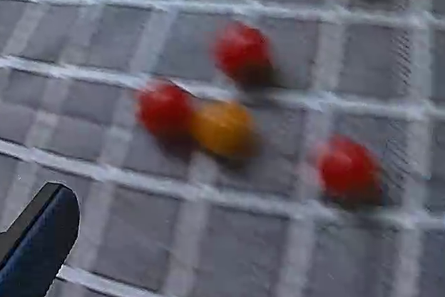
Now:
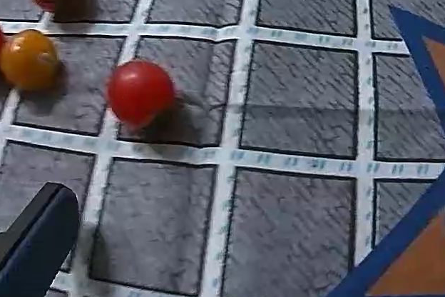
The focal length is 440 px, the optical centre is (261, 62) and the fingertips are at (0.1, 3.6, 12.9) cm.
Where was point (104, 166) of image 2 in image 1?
[309, 229]
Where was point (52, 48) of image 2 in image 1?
[245, 117]
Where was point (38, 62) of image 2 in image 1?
[238, 131]
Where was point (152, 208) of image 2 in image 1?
[353, 263]
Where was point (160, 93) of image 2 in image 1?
[364, 169]
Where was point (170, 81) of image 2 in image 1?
[370, 157]
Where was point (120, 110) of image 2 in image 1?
[332, 183]
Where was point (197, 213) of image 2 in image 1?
[391, 266]
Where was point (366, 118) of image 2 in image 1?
out of view
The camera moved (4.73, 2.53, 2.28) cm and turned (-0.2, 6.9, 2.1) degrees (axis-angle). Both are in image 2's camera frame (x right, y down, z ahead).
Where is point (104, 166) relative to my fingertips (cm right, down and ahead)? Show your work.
Same point in image 1: (309, 229)
Lens distortion: too large to triangulate
Depth ~ 12.2 cm
Right of the camera ~ -4.6 cm
Down from the camera ~ 3.1 cm
From the fingertips = (right, down, depth) - fingertips = (-4.6, 3.1, 12.2) - (0.1, 3.6, 12.9) = (-4.7, -0.5, -0.7) cm
Would closing now pinch that exact spot? maybe
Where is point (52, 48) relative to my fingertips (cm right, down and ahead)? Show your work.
Same point in image 1: (245, 117)
Lens distortion: too large to triangulate
Depth ~ 13.3 cm
Right of the camera ~ -6.8 cm
Down from the camera ~ -0.5 cm
From the fingertips = (right, down, depth) - fingertips = (-6.8, -0.5, 13.3) - (0.1, 3.6, 12.9) = (-6.9, -4.1, 0.4) cm
Would closing now pinch that exact spot? no
